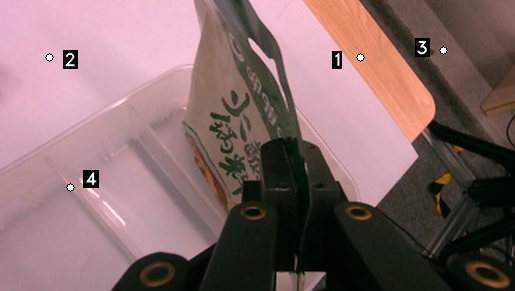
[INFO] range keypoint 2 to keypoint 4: 10 cm.
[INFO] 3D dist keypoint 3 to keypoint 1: 117 cm.
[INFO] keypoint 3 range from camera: 126 cm.
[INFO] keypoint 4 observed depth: 20 cm.
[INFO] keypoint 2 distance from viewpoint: 22 cm.
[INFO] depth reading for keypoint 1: 34 cm.
